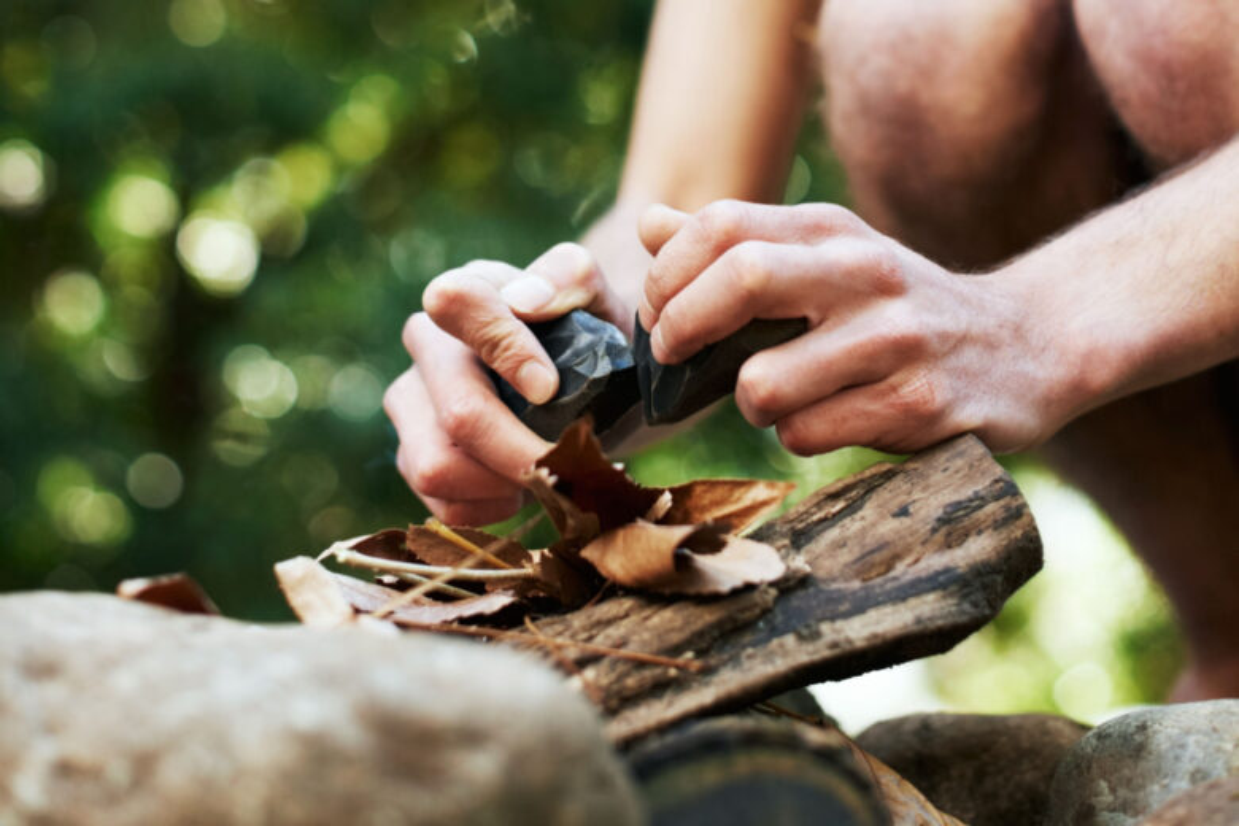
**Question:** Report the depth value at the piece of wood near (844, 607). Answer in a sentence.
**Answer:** The camera depth at the piece of wood near (844, 607) is 0.527 meters.

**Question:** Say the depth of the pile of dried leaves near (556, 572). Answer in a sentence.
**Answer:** The estimated depth of the pile of dried leaves near (556, 572) from the camera is 0.557 meters.

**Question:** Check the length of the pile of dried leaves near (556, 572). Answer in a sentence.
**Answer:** The object referred to as the pile of dried leaves near (556, 572) is roughly 0.156 meters long.

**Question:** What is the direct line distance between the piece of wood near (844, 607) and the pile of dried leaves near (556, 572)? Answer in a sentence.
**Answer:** Taking depth into account, the piece of wood near (844, 607) and the pile of dried leaves near (556, 572) are 0.092 meters apart.

